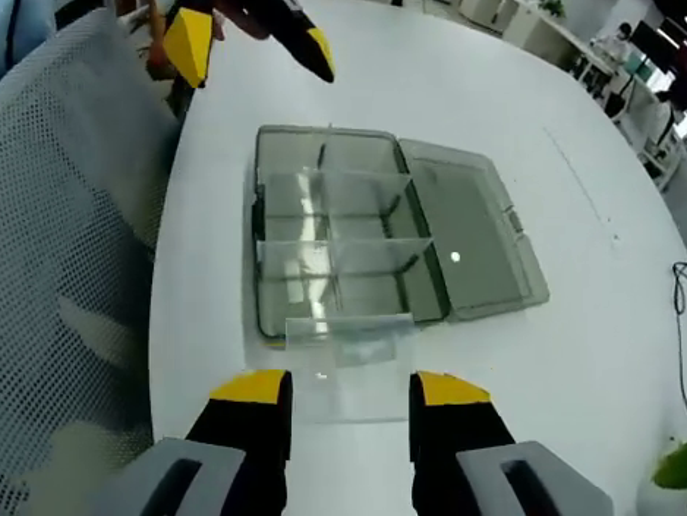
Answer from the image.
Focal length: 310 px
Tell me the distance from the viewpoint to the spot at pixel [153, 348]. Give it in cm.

The distance between the lens and the spot at pixel [153, 348] is 17.4 centimetres.

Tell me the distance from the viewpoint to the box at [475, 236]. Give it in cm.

The distance between the lens and the box at [475, 236] is 24.2 centimetres.

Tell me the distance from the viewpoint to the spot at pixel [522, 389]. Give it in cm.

The distance between the lens and the spot at pixel [522, 389] is 21.4 centimetres.

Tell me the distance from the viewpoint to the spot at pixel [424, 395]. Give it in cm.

The distance between the lens and the spot at pixel [424, 395] is 9.3 centimetres.

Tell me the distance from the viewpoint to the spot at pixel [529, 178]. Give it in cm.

The distance between the lens and the spot at pixel [529, 178] is 34.8 centimetres.

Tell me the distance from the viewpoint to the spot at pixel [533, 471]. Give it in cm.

The distance between the lens and the spot at pixel [533, 471] is 4.6 centimetres.

